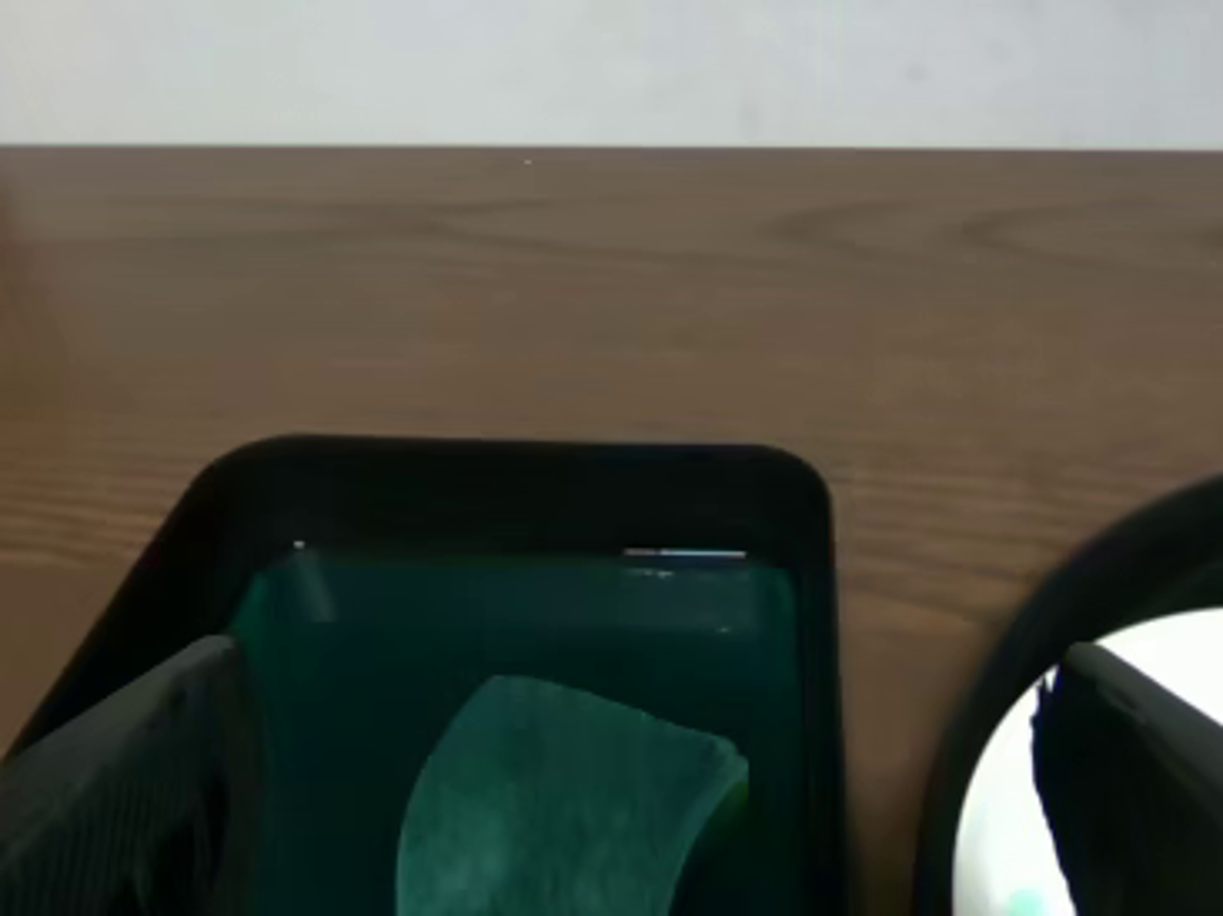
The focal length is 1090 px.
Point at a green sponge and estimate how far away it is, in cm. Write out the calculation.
Location: (569, 793)
Edges: (412, 795), (743, 795)
Span in pixels = 743 - 412 = 331 px
Actual span ≈ 7.4 cm
Depth = focal length * actual span / span in pixels = 1090 * 7.4 / 331 = 24.4 cm
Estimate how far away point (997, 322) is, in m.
0.444
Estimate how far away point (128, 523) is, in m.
0.370
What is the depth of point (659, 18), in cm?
58.1
